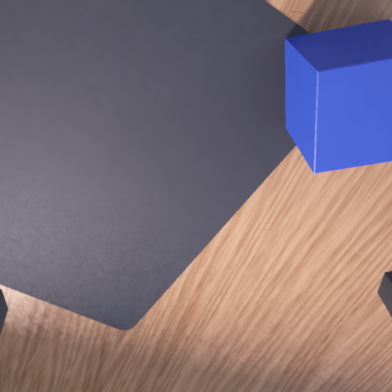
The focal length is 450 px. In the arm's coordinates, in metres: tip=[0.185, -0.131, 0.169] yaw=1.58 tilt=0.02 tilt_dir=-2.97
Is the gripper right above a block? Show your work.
Block: pixel (350, 94)
Spot straight below the gripper: (165, 85)
Offset right in the image ≈ 0.083 m
Offset up in the image ≈ 0.012 m (as if seen from straight overhead; perspective puts the point's pixel below the landing spot)
Image right, in the arm's axes = (cos(yaw), sin(yaw)) = (cos(1.58), sin(1.58)) = (-0.009, 1.000)
Image up, in the arm's axes = (-sin(yaw), cos(yaw)) = (-1.000, -0.009)
Move = offset right × image right + offset up × image up = 0.083 × (-0.009, 1.000) + 0.012 × (-1.000, -0.009) = (-0.013, 0.083) m
Goal = tip + move = (0.185, -0.131) + (-0.013, 0.083) = (0.172, -0.048) m
Distance to move = √((-0.013)² + 0.083²) = 0.084 m
Lined up (within 0.02 m)? 0.084 ≥ 0.02, so no
